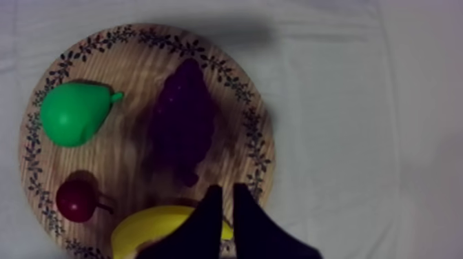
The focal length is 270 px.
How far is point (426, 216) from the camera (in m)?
0.356
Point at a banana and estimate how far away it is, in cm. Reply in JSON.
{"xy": [149, 226], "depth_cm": 25.6}
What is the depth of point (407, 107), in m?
0.375
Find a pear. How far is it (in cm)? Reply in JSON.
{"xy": [72, 114], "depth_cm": 21.2}
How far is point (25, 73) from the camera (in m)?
0.238
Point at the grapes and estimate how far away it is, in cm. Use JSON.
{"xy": [182, 117], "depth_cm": 24.8}
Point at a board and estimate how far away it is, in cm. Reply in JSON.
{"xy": [138, 75], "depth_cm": 27.7}
